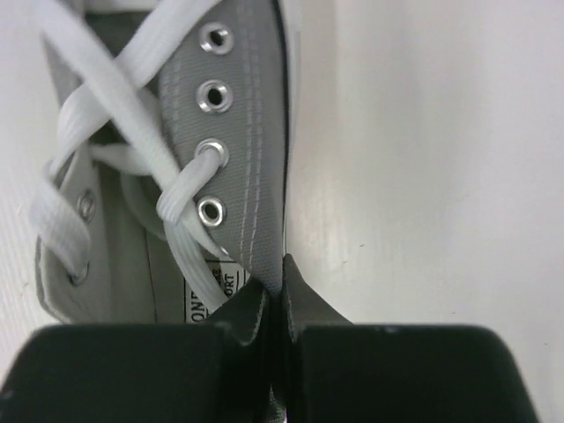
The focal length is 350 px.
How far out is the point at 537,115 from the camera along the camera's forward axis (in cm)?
21.4

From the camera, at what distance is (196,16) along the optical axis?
107 mm

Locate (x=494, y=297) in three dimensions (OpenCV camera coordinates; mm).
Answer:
(145, 58, 231)

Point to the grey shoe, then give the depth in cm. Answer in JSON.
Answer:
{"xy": [239, 132], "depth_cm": 11.4}

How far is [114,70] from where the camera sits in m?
0.110

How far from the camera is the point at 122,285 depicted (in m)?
0.146

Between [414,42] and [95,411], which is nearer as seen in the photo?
[95,411]

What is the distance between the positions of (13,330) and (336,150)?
0.236m

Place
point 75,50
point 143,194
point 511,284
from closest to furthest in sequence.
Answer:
point 75,50 < point 143,194 < point 511,284

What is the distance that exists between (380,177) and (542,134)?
0.108 meters

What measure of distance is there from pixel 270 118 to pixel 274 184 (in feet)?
0.074

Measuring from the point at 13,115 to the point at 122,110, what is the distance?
0.459 ft

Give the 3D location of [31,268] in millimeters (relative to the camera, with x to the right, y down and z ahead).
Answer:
(-157, 35, 214)

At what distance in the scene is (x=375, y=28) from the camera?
0.202 m

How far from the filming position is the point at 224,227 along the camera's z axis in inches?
4.64

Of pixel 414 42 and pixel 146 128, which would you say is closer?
pixel 146 128

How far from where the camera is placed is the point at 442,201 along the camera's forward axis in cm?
22.0

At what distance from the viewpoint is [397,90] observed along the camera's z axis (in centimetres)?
20.8
